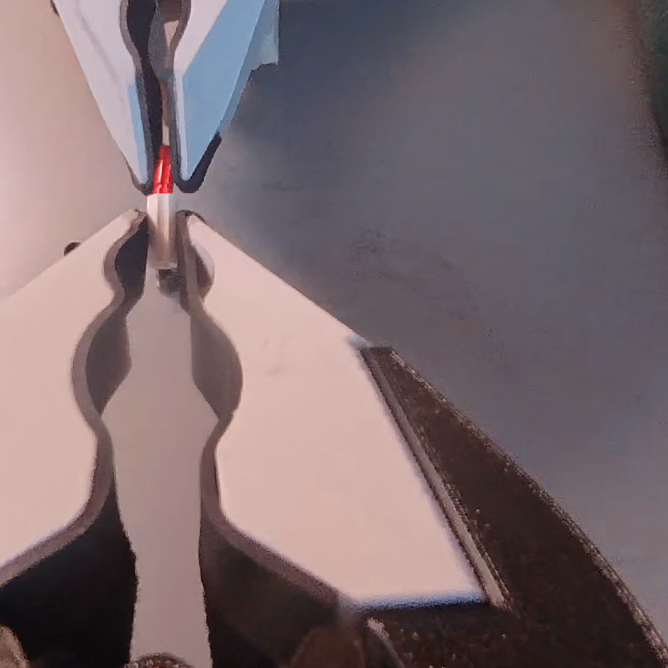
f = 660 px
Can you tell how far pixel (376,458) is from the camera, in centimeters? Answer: about 8.4 centimeters
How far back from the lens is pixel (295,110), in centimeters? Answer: about 25.1 centimeters
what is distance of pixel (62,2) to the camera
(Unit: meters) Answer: about 0.145 meters
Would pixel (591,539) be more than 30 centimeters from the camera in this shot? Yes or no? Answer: no
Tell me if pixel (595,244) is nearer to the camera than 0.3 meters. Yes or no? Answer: yes
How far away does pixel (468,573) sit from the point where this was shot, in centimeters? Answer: about 7.4 centimeters
